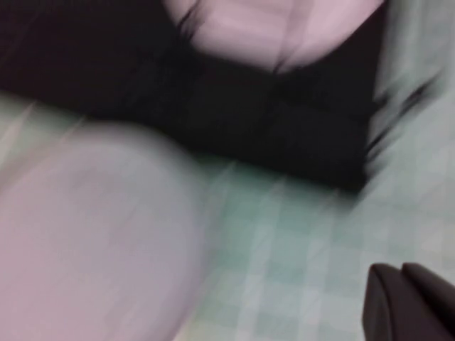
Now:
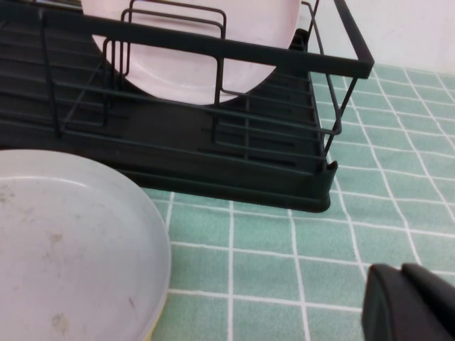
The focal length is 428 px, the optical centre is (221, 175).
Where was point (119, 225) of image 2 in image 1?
[186, 215]
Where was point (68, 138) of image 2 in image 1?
[147, 117]
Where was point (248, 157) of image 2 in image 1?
[307, 146]
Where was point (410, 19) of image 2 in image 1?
out of view
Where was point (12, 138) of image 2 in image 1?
[100, 116]
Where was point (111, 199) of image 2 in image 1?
[180, 189]
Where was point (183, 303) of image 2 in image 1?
[231, 288]
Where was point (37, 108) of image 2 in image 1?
[120, 80]
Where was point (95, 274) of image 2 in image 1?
[165, 257]
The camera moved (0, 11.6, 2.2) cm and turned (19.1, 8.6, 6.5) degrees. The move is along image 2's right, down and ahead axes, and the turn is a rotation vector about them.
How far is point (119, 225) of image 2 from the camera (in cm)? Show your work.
Match in image 1: (186, 215)
Lens distortion: small
Without the rotation = (186, 215) rotated by (-19.1, -8.6, -6.5) degrees = (127, 381)
Shift in y = 381 - 225 = 156 px
Pixels from centre = 381 - 175 = 206 px
Depth = (focal length * move down - pixels from centre * move ahead) / shift = (428 * 11.6 - 206 * 2.2) / 156 = (4964.8 - 453.2) / 156 = 4511.6 / 156 = 28.9 cm
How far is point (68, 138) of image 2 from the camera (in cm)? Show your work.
Match in image 1: (147, 117)
Lens distortion: small
Without the rotation = (147, 117) rotated by (-19.1, -8.6, -6.5) degrees = (78, 275)
Shift in y = 275 - 138 = 137 px
Pixels from centre = 275 - 175 = 100 px
Depth = (focal length * move down - pixels from centre * move ahead) / shift = (428 * 11.6 - 100 * 2.2) / 137 = (4964.8 - 220) / 137 = 4744.8 / 137 = 34.6 cm
